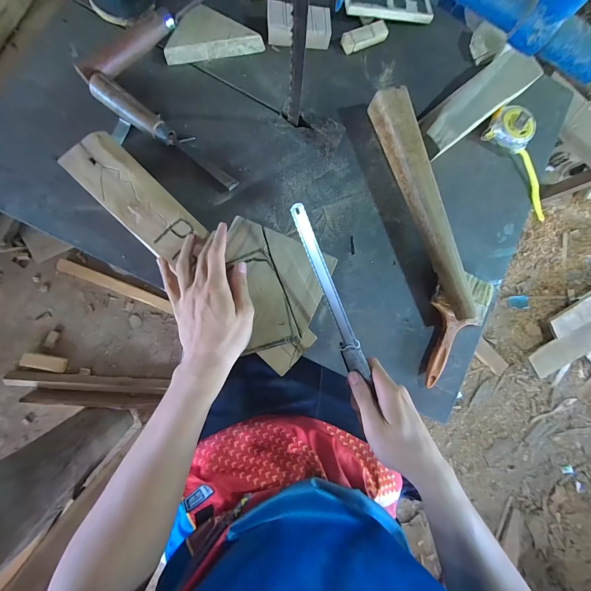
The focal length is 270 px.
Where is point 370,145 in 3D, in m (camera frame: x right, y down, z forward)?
(0.121, -0.241, 0.442)

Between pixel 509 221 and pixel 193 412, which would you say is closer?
pixel 193 412

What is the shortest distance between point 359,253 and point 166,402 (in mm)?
326

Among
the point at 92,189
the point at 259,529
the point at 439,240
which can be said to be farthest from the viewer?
the point at 439,240

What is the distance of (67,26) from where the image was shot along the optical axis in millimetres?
392

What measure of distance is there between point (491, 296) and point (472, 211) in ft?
0.489

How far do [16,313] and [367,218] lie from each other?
4.070 feet

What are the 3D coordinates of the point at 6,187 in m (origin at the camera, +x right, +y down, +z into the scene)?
(-0.382, -0.142, 0.362)

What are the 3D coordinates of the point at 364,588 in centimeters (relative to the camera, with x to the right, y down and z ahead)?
(6.0, 25.5, 23.9)

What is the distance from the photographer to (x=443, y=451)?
1208mm

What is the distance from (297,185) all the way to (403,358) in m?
0.316

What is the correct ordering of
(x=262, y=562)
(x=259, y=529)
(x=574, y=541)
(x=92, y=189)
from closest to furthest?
1. (x=262, y=562)
2. (x=259, y=529)
3. (x=92, y=189)
4. (x=574, y=541)

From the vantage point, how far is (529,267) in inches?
53.87

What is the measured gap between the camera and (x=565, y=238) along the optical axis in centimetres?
138.5

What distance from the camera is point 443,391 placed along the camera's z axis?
1.389ft

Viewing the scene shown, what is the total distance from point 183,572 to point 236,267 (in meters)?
0.333

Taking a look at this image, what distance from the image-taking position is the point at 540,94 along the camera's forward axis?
0.503 metres

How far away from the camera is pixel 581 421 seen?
132.7 cm

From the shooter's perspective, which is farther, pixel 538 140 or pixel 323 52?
pixel 538 140

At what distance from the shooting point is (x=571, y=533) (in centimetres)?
122.0

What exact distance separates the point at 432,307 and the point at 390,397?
194mm

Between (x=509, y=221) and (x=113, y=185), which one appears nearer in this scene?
(x=113, y=185)

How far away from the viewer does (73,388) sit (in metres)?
0.980
